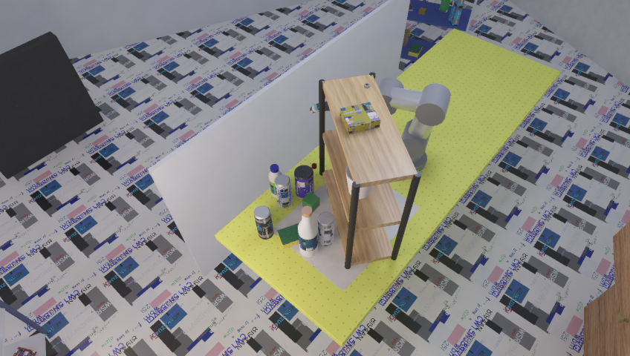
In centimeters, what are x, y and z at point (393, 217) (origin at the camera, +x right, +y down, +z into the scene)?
(22.3, 11.3, 120.3)

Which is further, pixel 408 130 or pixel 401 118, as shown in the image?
pixel 401 118

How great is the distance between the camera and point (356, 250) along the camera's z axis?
4.512ft

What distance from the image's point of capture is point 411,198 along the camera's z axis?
109.8 cm

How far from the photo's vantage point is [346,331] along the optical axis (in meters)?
1.233

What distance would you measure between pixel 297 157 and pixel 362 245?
3.012 ft

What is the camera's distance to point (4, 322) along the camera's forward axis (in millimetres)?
1658

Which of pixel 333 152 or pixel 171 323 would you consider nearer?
pixel 333 152

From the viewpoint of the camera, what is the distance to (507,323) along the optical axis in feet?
6.389

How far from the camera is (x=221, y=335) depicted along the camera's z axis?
1.931m

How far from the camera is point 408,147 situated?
149.9 centimetres

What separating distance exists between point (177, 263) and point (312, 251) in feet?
3.546

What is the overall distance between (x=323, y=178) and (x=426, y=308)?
892 millimetres

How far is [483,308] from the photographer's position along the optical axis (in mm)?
1994

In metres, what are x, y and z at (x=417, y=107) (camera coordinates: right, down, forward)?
(0.327, -0.225, 1.355)

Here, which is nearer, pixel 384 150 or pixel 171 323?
pixel 384 150

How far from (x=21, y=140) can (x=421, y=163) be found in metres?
2.275
